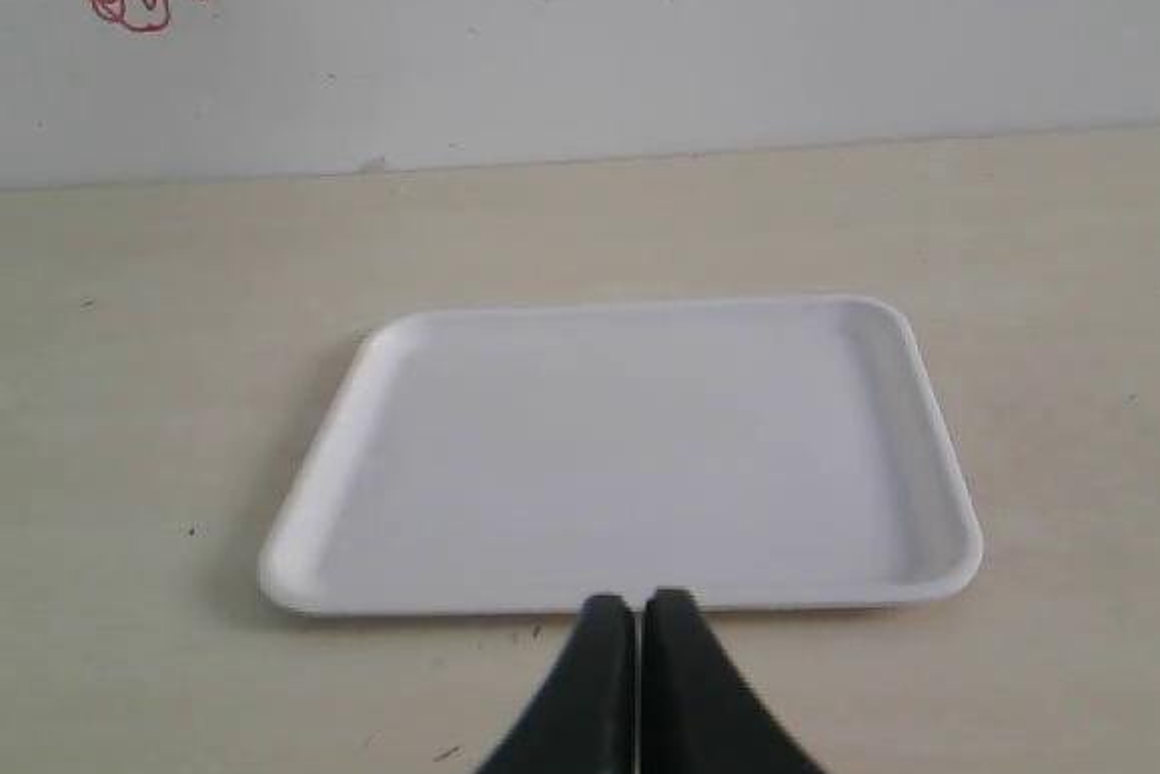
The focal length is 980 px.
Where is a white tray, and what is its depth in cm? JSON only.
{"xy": [742, 452], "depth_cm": 40.6}
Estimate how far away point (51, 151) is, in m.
0.67
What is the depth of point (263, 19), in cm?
61.2
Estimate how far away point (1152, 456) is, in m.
0.38
